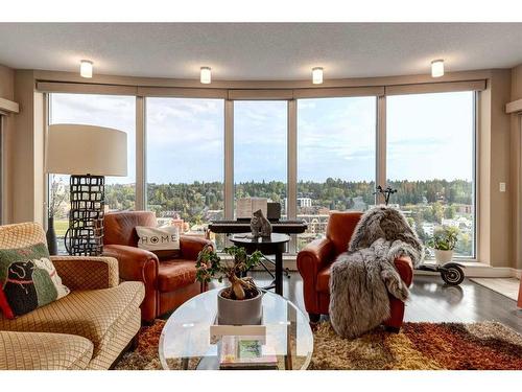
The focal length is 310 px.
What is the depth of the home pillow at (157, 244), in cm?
276.0
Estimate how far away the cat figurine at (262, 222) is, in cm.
291.0
